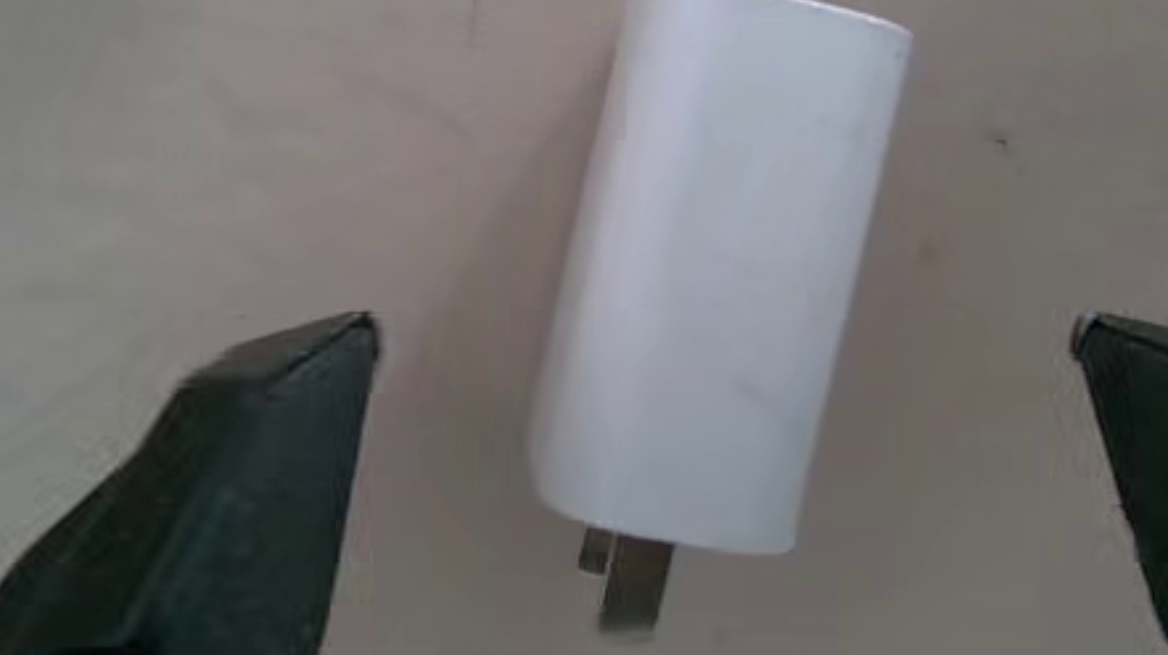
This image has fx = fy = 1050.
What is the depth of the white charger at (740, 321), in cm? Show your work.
Physical size: about 3.2 cm
Opposite edges: (564, 279), (839, 345)
Size in the image = sqrt((839 - 564)^2 + (345 - 279)^2) = 283 px
Depth = focal length * physical size / size in the image = 1050 * 3.2 / 283 = 11.9 cm
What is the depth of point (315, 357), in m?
0.09
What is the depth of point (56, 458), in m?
0.12
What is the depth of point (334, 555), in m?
0.09
